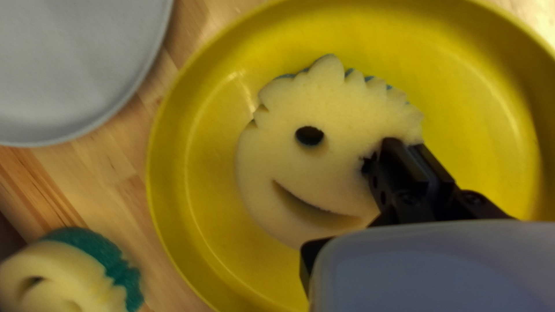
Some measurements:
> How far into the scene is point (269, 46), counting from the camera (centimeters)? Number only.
17.3
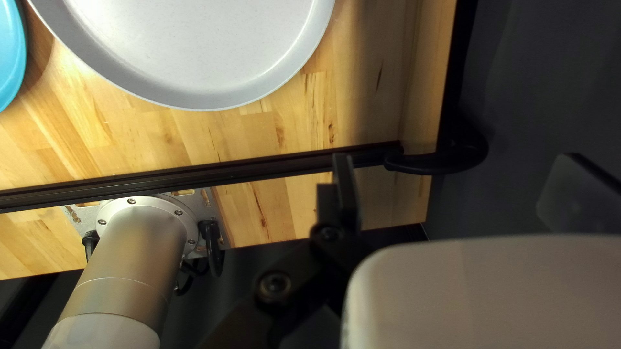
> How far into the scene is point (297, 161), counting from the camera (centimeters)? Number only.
40.7
